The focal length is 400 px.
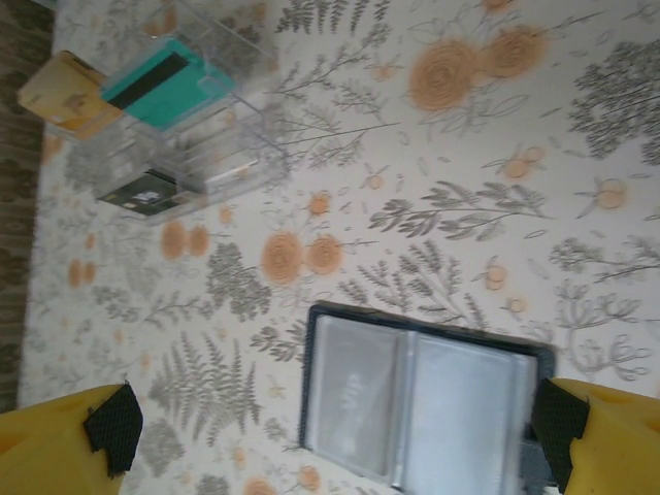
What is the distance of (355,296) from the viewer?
27.8 cm

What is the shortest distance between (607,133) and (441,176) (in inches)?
3.42

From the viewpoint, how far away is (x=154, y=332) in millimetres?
410

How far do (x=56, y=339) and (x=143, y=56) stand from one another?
1.459 feet

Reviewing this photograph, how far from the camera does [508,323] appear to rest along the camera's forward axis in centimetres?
22.1

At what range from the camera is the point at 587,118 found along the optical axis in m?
0.206

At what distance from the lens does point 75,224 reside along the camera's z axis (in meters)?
0.530

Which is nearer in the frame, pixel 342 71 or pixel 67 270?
pixel 342 71

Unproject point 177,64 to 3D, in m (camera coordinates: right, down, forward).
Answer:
(-0.104, -0.123, 0.269)

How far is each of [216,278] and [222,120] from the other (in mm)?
146

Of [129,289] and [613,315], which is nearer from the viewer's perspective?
[613,315]

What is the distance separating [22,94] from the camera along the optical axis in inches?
13.29

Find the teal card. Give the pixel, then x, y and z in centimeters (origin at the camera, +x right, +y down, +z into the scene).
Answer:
(165, 83), at (-11.9, -11.7, 28.5)

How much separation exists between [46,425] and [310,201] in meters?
0.247

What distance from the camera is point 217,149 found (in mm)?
372

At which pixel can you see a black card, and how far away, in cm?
(145, 191), 36.2 cm

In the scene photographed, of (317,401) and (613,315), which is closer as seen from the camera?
(613,315)

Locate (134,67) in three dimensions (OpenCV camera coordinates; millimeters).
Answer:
(-137, -124, 276)

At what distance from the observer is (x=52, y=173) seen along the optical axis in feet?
1.918
